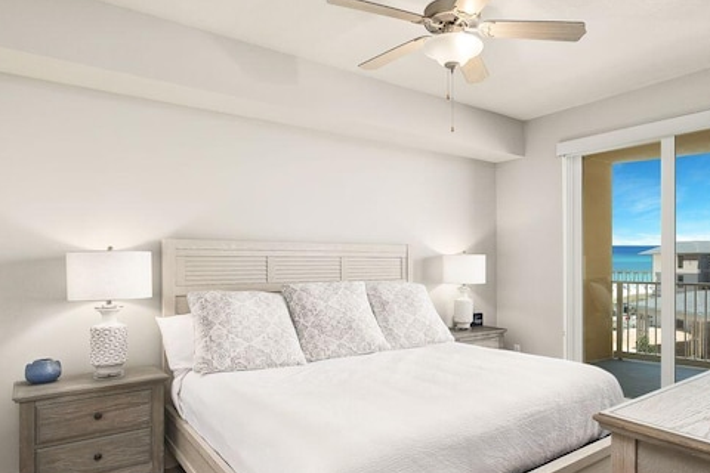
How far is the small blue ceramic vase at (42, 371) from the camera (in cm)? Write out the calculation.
Opposite edges: (24, 371), (62, 371)
True size ~ 19.6 cm
Size in pixels = 62 - 24 = 38 px
Focal length ~ 470 px
Distance from the camera = focal length * true size / size in pixels = 470 * 19.6 / 38 = 242.4 cm
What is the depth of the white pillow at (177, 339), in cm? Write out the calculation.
Opposite edges: (173, 315), (183, 370)
True size ~ 33.2 cm
Size in pixels = sqrt((183 - 173)**2 + (370 - 315)**2) = 56 px
Distance from the camera = focal length * true size / size in pixels = 470 * 33.2 / 56 = 278.6 cm
